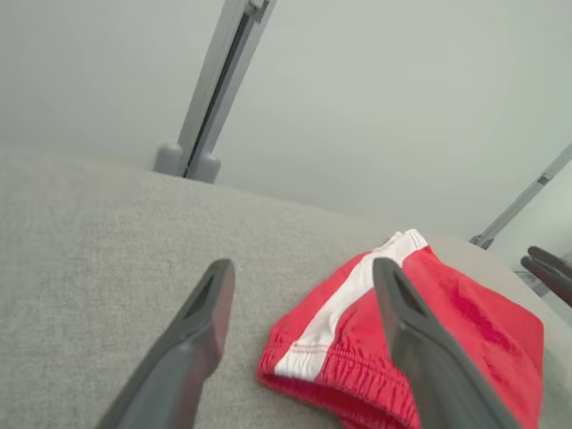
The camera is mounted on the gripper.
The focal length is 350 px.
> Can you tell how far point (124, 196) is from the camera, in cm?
26.1 cm
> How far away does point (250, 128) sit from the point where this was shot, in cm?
68.3 cm
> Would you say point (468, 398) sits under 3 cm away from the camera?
no
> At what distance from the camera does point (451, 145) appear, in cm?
89.0 cm
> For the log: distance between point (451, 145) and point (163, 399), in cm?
96.6 cm
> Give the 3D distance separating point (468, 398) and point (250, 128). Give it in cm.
66.2 cm
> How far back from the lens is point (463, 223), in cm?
116.3 cm
